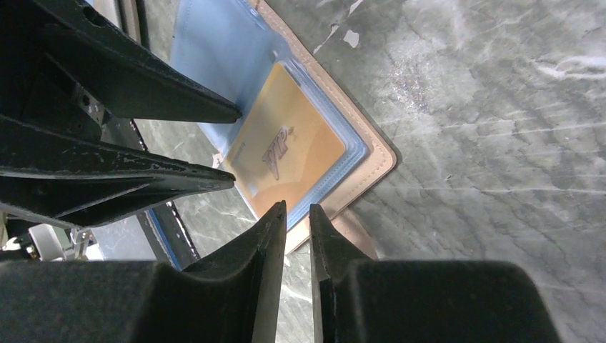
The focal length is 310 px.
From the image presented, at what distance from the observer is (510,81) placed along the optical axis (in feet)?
0.311

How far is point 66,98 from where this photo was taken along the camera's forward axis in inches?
5.92

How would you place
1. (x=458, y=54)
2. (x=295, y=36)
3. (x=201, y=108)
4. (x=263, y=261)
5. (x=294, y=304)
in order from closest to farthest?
(x=263, y=261), (x=458, y=54), (x=295, y=36), (x=201, y=108), (x=294, y=304)

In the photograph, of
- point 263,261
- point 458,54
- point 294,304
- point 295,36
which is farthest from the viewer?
point 294,304

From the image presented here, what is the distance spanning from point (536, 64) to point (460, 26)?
26 millimetres

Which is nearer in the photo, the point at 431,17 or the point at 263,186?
the point at 431,17

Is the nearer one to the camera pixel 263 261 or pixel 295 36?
pixel 263 261

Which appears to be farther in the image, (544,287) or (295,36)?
(295,36)

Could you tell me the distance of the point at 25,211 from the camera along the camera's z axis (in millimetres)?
126

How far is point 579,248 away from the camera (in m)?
0.095

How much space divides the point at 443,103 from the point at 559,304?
7.8 cm

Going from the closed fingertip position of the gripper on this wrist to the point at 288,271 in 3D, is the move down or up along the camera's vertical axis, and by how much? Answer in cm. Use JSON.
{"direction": "down", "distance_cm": 4.9}

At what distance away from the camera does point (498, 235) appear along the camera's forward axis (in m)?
0.110

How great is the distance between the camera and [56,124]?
144 millimetres

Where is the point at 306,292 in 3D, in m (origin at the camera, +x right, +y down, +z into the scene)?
(-0.002, 0.080, 0.201)

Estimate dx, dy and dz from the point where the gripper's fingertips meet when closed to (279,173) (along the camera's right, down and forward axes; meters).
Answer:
(-0.010, -0.017, 0.020)

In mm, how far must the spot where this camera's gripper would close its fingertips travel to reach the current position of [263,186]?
39

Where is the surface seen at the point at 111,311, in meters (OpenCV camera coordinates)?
(-0.019, 0.014, 0.030)

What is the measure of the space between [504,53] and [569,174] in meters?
0.041

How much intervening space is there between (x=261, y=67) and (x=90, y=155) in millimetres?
88

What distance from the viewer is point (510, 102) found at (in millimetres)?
96

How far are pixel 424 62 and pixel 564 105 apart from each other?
0.144 ft

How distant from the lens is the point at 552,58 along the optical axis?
8.7 centimetres

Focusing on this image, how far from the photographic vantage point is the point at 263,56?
6.28 inches

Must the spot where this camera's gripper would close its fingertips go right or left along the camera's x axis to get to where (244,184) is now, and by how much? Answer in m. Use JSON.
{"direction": "left", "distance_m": 0.034}

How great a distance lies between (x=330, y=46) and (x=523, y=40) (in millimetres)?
72

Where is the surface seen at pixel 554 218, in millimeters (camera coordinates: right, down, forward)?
(78, 15, 98)
